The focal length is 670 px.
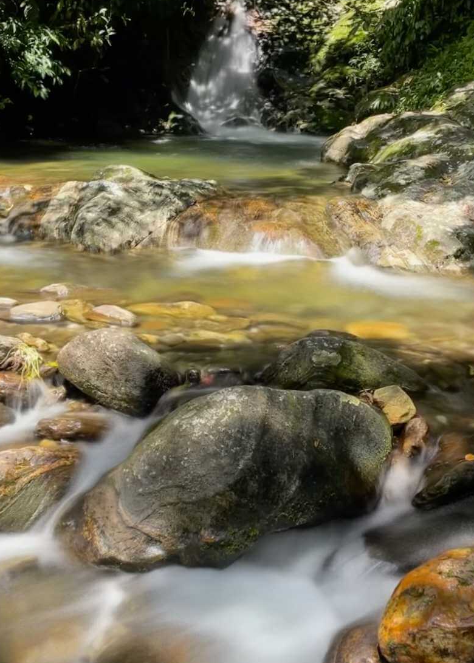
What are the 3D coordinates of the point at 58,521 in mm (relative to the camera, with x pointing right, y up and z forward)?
(-836, -889, 3075)

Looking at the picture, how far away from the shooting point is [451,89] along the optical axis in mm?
10406

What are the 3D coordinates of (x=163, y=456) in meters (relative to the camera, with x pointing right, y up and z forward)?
(-0.33, -0.57, 2.98)

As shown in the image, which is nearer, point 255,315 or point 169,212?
point 255,315

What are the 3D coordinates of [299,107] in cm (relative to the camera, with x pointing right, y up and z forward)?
(127, 455, 1405)

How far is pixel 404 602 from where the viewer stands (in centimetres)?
230

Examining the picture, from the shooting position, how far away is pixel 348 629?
256cm

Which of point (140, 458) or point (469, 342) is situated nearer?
point (140, 458)

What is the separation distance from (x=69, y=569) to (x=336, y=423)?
142cm

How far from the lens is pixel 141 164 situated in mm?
10395

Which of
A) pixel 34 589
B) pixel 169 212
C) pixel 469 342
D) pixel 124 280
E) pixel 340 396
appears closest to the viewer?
pixel 34 589

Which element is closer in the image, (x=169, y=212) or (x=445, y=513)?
(x=445, y=513)

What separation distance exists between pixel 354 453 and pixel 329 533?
40cm

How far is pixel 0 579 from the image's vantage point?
111 inches

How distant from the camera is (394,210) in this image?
23.6ft

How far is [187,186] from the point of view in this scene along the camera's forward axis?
7802 millimetres

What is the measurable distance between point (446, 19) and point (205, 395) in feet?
34.8

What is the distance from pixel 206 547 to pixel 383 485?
0.96m

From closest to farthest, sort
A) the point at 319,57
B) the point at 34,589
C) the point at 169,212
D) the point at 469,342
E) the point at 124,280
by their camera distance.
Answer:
1. the point at 34,589
2. the point at 469,342
3. the point at 124,280
4. the point at 169,212
5. the point at 319,57

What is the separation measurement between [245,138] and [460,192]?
6.67 metres

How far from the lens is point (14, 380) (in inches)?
153

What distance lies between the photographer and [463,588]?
225 centimetres

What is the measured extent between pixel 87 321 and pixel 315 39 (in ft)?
41.2
